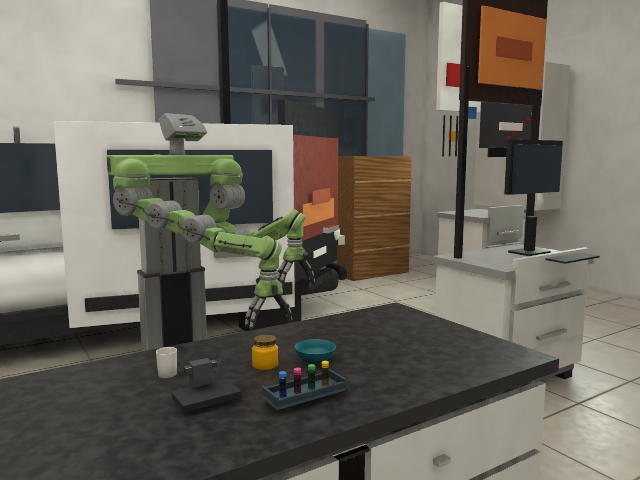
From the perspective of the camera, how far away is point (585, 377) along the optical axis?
3669 millimetres

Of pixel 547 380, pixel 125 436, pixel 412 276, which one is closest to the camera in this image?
pixel 125 436

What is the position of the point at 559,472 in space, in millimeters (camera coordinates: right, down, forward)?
(1155, 1121, 2571)

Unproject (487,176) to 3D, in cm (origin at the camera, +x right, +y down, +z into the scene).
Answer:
(203.6, -77.2, 647.8)

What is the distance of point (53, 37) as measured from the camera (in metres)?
5.24

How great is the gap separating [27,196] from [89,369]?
2.43 meters

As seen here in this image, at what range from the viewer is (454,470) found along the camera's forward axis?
1.69 metres

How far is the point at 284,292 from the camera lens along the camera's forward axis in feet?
12.57

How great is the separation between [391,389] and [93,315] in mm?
2447

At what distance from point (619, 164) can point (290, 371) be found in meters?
5.18

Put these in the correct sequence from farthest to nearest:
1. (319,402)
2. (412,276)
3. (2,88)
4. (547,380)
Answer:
1. (412,276)
2. (2,88)
3. (547,380)
4. (319,402)

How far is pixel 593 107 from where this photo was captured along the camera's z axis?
5828 millimetres

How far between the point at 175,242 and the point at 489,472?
1543 mm

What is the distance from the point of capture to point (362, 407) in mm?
1566

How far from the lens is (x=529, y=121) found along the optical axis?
592.1 cm

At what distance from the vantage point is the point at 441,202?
309.58 inches

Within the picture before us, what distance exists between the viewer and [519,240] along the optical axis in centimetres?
518.3

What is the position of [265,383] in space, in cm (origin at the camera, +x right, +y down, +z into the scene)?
(-17.7, 46.6, 173.2)

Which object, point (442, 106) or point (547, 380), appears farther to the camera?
point (442, 106)

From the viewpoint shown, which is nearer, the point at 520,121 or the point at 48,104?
the point at 48,104

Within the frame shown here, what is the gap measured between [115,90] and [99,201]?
107.25 inches

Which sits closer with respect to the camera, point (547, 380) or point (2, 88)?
point (547, 380)

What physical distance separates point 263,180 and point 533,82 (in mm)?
1917
